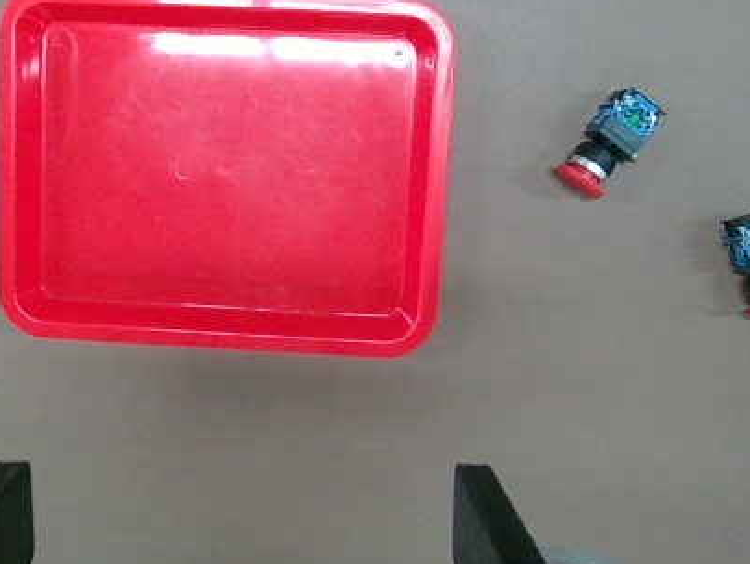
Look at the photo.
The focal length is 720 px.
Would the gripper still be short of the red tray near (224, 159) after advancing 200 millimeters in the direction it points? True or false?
True.
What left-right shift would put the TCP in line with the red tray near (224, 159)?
Lining my fingers up with the red tray near (224, 159) takes a sideways move of 4.1 centimeters left.
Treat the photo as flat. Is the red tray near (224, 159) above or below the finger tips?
The red tray near (224, 159) appears above the finger tips in the photo.
